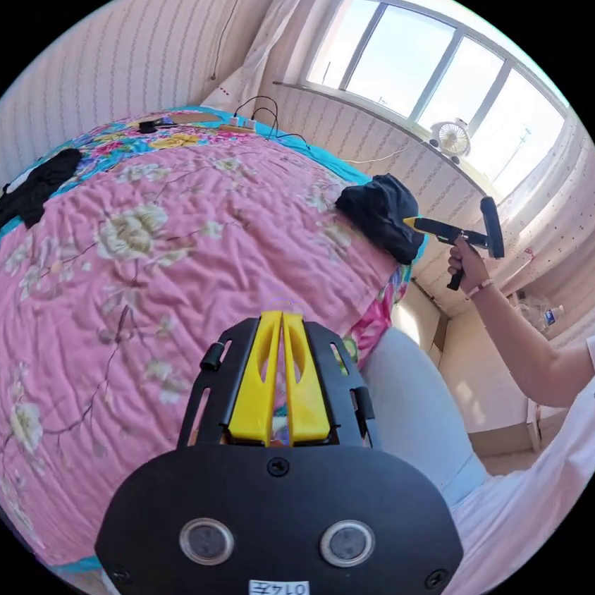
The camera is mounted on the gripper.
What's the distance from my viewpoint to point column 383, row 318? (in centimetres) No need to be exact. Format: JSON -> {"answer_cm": 40}
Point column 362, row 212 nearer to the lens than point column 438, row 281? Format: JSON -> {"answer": true}
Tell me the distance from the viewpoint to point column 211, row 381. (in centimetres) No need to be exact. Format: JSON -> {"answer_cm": 7}
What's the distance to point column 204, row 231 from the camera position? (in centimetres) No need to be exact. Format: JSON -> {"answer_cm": 34}
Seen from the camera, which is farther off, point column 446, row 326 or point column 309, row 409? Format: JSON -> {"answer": "point column 446, row 326"}
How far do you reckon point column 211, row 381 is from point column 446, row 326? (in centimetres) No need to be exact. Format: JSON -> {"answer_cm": 187}
